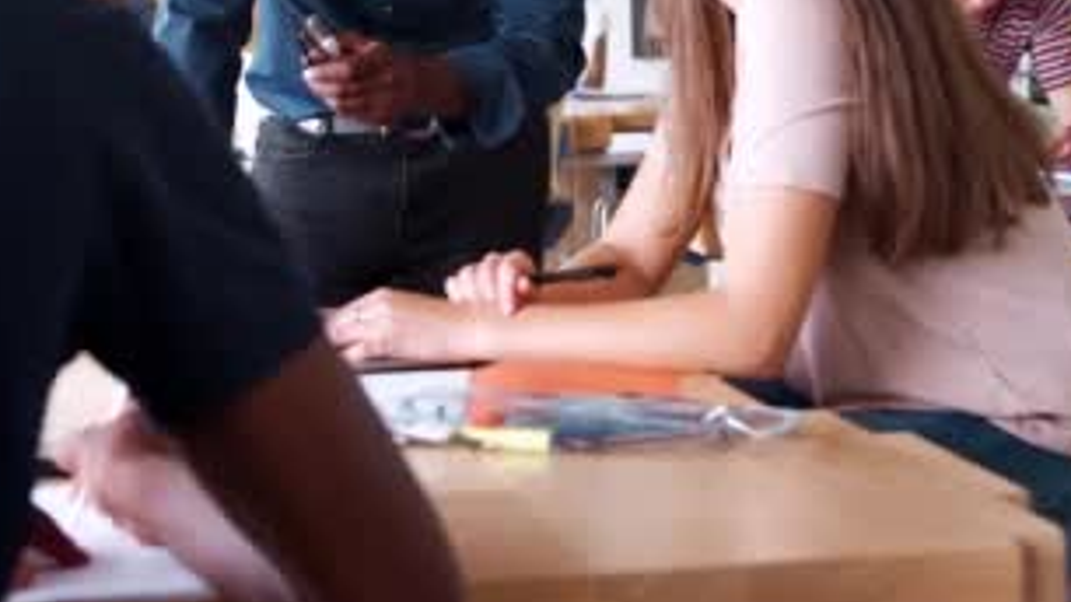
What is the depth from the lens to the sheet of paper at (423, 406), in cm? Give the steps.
Edges: (362, 384), (471, 384)
Actual size parallel to the image plane ≈ 7.9 cm
Size in pixels = 471 - 362 = 109 px
Focal length ≈ 2170 px
Depth = focal length · actual size / size in pixels = 2170 · 7.9 / 109 = 157.3 cm
